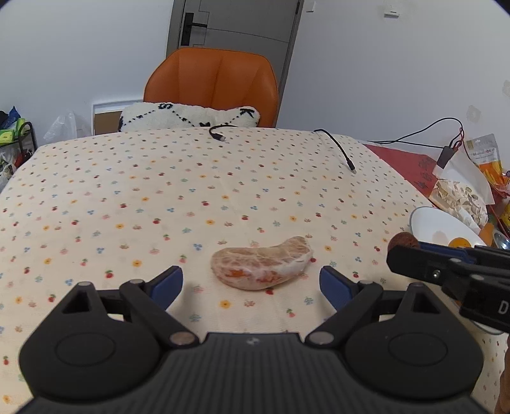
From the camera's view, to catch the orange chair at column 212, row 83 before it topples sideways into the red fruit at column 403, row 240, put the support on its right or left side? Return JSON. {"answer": "right"}
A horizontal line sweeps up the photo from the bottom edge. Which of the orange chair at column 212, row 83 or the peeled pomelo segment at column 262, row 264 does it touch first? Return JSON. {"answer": "the peeled pomelo segment"}
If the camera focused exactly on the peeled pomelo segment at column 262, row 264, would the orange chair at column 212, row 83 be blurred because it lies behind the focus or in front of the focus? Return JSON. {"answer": "behind the focus"}
